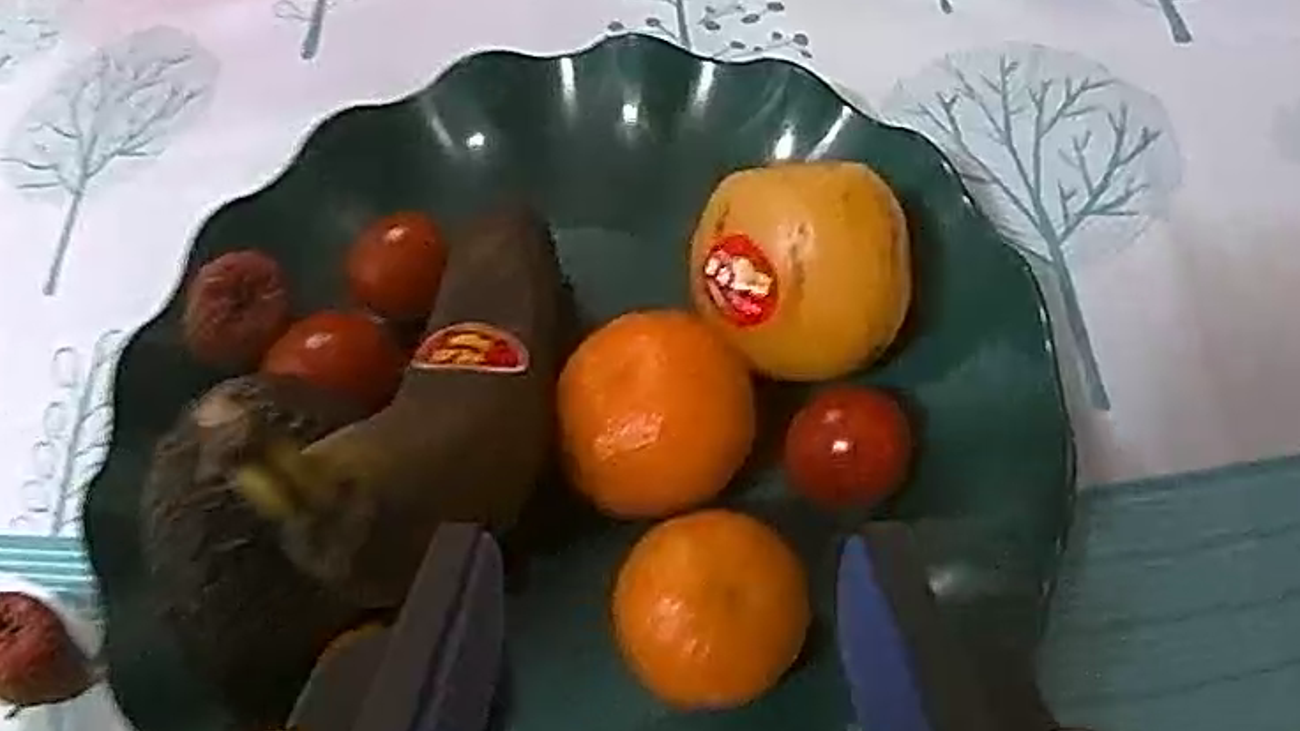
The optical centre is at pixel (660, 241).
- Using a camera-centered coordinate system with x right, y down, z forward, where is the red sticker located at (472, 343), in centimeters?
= (-4.1, 1.5, 22.4)
